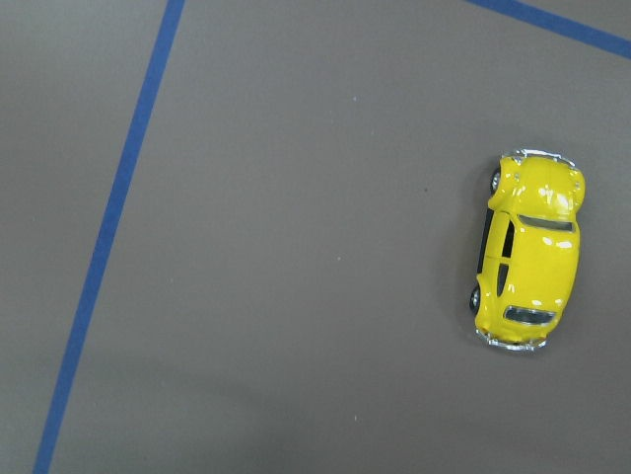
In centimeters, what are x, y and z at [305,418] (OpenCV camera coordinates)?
(-0.7, 11.5, 29.3)

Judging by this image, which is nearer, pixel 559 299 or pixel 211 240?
pixel 559 299

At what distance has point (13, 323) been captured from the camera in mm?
292

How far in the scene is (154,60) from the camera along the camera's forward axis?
28.0 cm

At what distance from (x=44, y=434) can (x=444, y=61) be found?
1.140 feet

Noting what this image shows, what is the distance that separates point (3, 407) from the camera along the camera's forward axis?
0.296 meters

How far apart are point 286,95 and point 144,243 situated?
128 millimetres

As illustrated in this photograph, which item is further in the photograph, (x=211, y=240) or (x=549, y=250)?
(x=211, y=240)

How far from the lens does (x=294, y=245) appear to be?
0.286 m

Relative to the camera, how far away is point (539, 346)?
27.4 cm

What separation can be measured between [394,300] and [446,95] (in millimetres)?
130

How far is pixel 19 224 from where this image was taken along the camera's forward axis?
0.944 feet

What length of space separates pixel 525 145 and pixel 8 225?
0.326 m

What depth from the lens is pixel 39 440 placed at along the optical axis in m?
0.297

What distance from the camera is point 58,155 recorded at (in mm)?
285

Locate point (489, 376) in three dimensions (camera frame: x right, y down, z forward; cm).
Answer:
(11.0, 8.7, 28.9)

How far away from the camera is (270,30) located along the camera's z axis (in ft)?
0.915

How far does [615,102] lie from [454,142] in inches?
4.00

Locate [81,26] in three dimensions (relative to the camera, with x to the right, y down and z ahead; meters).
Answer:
(-0.144, -0.131, 0.280)
